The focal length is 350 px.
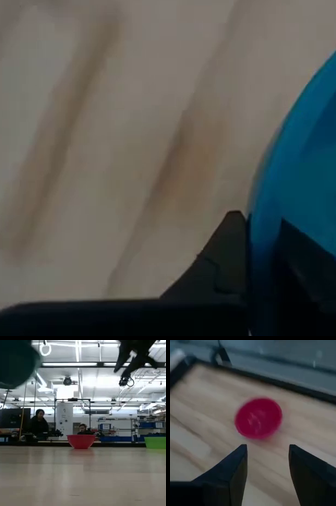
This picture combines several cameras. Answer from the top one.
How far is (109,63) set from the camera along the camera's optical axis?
27.3cm

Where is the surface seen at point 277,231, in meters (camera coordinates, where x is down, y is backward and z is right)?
(0.016, -0.087, 0.028)

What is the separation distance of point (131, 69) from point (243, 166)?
117 mm

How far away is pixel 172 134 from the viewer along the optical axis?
283 millimetres

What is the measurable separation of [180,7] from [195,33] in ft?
0.07

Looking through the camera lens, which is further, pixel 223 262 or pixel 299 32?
pixel 299 32

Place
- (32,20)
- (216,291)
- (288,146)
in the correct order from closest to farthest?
(216,291)
(288,146)
(32,20)

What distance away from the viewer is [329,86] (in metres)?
0.09

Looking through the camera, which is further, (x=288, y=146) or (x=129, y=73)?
(x=129, y=73)

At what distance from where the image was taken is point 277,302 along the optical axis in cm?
8.0

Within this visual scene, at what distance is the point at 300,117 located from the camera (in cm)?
9.1

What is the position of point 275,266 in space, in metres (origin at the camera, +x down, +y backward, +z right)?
(0.023, -0.080, 0.025)

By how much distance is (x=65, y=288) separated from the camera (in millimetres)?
282

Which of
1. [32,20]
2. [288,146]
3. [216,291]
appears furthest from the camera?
[32,20]

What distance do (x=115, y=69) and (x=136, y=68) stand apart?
0.62 inches

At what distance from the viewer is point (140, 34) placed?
0.27 m

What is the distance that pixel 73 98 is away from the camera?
27.2 centimetres

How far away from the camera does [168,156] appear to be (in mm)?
283

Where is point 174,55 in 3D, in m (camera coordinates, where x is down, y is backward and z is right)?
(-0.088, -0.278, 0.006)

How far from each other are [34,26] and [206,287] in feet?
0.84

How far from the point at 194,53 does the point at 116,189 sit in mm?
123

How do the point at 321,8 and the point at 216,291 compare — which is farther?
the point at 321,8

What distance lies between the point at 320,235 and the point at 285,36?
8.64 inches
